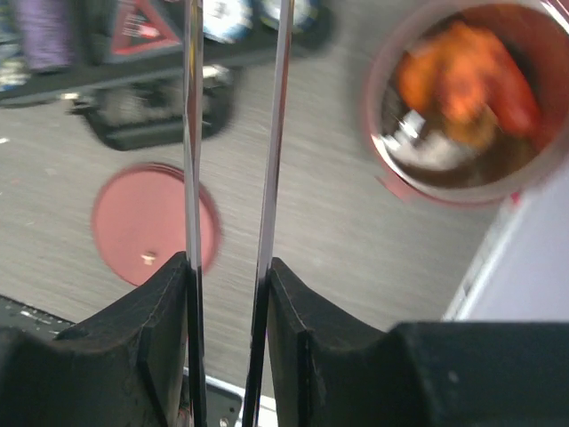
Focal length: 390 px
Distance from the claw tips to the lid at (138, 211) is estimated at 0.28 metres.
